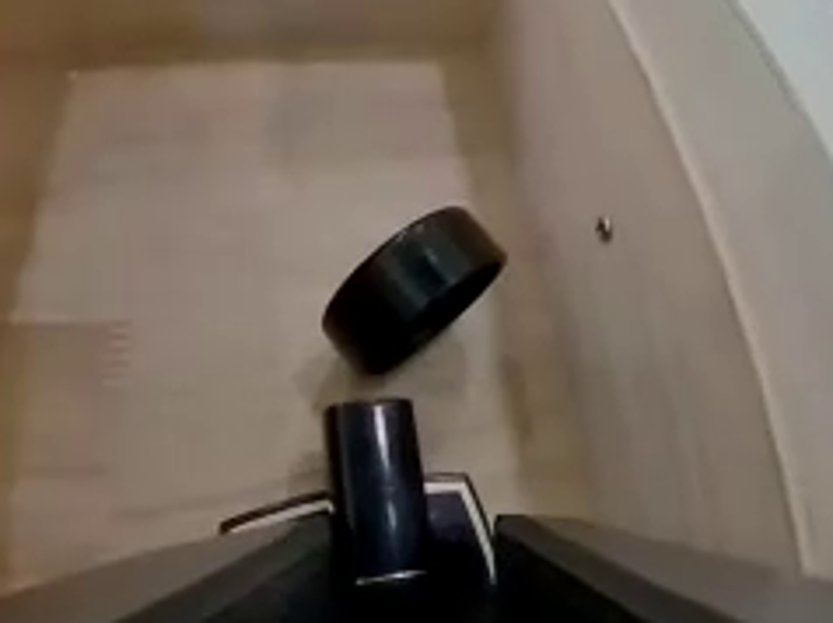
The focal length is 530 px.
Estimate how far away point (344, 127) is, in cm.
18.0
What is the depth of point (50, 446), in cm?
12.4
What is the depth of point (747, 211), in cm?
9.1
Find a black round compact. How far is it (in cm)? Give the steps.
Position in the image: (411, 285)
Edges: (340, 351), (482, 226)
Apparent size = sqrt((482 - 340)^2 + (351 - 226)^2) = 189 px
Real size ≈ 4.7 cm
Depth = focal length * real size / apparent size = 530 * 4.7 / 189 = 13.2 cm
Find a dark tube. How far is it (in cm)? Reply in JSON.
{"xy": [379, 477], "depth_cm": 9.5}
